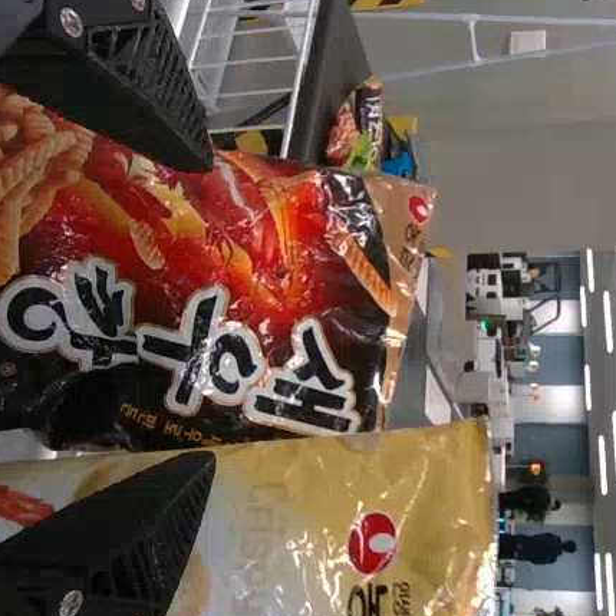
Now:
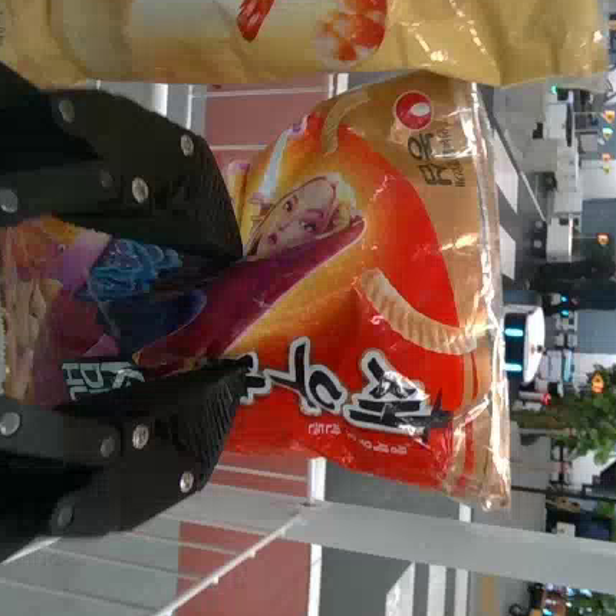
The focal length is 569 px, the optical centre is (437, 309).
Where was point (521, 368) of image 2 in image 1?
out of view
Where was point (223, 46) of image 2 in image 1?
out of view
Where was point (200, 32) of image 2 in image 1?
out of view
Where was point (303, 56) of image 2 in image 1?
out of view
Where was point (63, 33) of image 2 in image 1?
out of view
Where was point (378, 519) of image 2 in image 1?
out of view
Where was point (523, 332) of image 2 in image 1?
hidden
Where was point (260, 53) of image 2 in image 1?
out of view
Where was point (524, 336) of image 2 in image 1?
hidden
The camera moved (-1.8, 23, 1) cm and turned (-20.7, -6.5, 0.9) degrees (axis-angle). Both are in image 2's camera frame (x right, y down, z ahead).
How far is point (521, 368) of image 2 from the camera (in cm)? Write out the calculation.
Match in image 1: out of view, so can't triangulate
Depth by eye ≈ 412.7 cm
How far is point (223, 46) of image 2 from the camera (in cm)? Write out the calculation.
Match in image 1: out of view, so can't triangulate
Depth by eye ≈ 19.4 cm
